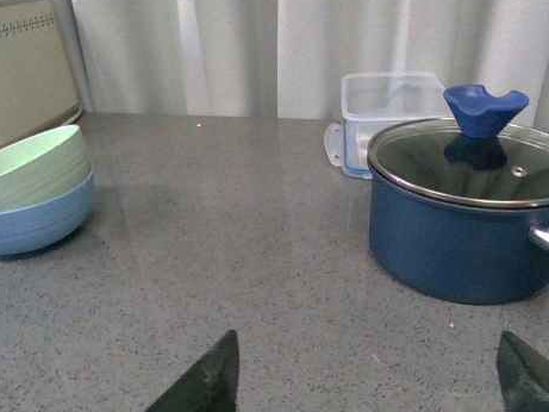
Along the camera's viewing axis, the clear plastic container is 745 millimeters out.
